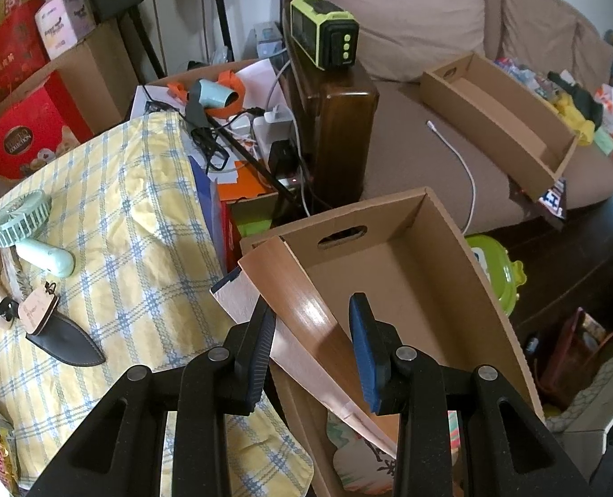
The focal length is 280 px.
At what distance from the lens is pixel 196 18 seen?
633 mm

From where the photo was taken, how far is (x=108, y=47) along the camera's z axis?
425 mm

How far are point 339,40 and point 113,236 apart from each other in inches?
13.53

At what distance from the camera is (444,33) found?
0.501m

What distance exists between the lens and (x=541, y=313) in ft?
2.295

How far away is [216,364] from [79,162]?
0.323 m

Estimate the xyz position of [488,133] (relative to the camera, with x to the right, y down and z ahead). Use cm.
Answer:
(37.2, -23.0, 43.8)

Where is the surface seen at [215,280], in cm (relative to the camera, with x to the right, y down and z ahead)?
(-6.8, 2.4, 19.9)

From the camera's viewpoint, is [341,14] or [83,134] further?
[83,134]

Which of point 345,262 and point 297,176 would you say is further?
point 297,176

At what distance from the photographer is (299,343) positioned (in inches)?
4.56

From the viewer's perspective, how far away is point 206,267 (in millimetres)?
198

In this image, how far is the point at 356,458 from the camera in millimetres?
263

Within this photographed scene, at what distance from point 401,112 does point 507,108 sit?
0.333m

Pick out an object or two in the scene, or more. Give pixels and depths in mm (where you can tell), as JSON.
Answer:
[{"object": "yellow plaid cloth", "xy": [134, 212], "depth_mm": 196}, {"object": "open cardboard box", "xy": [407, 256], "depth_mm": 397}, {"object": "folded wooden fan", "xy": [302, 288], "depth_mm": 113}, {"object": "dark leather sheath", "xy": [67, 341]}, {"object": "mint handheld fan", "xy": [27, 230]}]

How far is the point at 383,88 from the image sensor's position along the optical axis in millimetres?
576

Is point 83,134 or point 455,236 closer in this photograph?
point 455,236

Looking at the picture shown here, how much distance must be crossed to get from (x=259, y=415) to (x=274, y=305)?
0.391ft
